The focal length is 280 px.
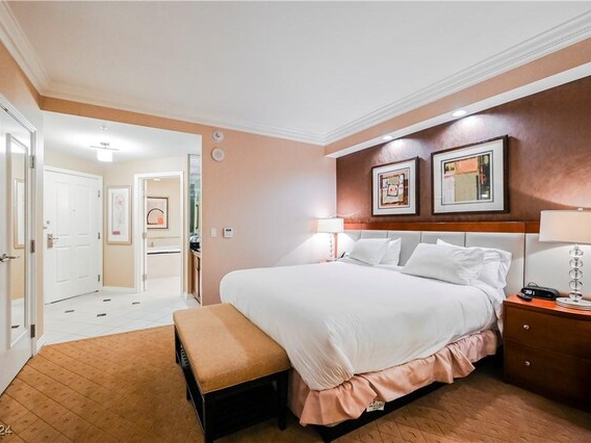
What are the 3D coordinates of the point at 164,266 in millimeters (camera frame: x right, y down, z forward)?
(-3141, 1085, 6554)

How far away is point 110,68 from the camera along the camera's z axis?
2.50 metres

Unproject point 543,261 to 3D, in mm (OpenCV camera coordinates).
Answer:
(2060, 333, 2385)

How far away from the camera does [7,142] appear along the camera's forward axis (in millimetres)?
2054

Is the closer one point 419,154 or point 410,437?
point 410,437

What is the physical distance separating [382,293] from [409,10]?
1992 mm

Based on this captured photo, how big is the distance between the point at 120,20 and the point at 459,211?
11.4 feet

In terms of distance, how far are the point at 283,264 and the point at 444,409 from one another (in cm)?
268

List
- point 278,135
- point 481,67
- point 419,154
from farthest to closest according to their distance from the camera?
point 278,135 > point 419,154 > point 481,67

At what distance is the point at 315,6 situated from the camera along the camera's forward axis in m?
1.86

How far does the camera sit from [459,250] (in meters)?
2.63

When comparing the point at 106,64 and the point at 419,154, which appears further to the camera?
the point at 419,154

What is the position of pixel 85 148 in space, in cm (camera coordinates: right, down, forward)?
(-315, -110, 406)

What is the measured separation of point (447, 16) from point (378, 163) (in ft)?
7.09

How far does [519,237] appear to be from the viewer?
8.32 ft

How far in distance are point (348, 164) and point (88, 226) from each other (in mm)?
4600

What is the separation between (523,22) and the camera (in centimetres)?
207

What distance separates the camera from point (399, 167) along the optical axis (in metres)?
3.72

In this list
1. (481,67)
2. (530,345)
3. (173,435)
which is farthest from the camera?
(481,67)

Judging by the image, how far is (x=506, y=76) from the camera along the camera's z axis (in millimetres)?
2506

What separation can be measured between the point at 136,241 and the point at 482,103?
528 cm

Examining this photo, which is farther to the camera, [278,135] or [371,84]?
[278,135]

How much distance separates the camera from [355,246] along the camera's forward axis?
3.84 meters
